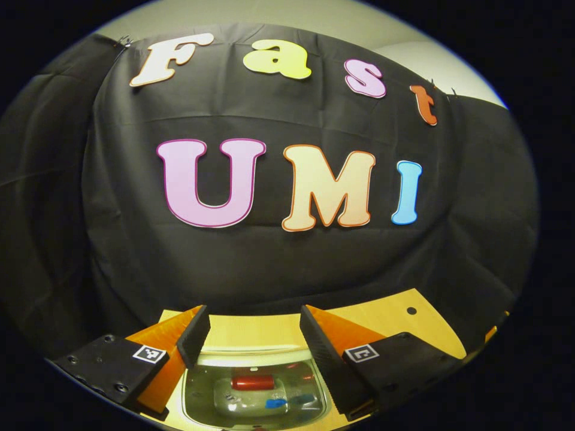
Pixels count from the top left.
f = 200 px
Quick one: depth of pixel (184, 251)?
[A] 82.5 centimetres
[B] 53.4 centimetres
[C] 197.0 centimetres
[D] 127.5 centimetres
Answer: B
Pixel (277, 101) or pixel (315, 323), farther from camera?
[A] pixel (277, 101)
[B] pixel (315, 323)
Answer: A
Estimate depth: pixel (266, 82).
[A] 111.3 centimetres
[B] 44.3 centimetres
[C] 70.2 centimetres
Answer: B
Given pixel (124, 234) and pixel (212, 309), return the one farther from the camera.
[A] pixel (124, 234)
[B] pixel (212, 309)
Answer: B
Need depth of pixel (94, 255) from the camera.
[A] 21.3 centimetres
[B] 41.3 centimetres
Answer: B
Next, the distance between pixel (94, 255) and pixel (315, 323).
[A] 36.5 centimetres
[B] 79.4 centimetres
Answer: B
